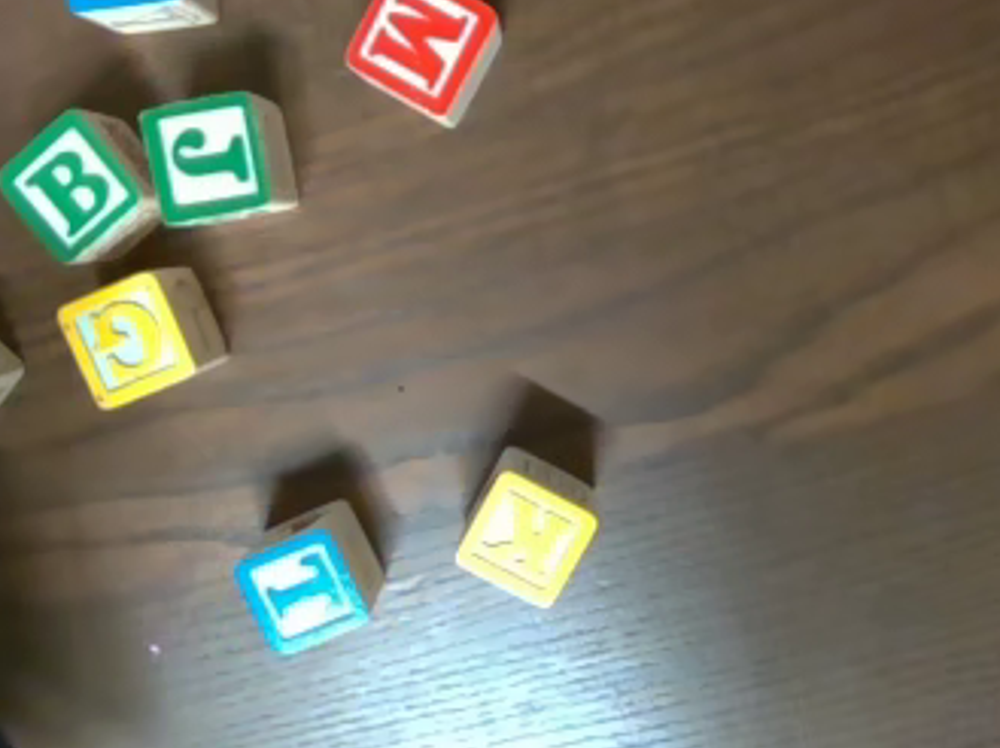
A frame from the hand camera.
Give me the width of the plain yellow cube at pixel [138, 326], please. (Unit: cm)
roughly 3.9 centimetres

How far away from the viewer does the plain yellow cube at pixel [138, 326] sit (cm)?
roughly 26.5 centimetres

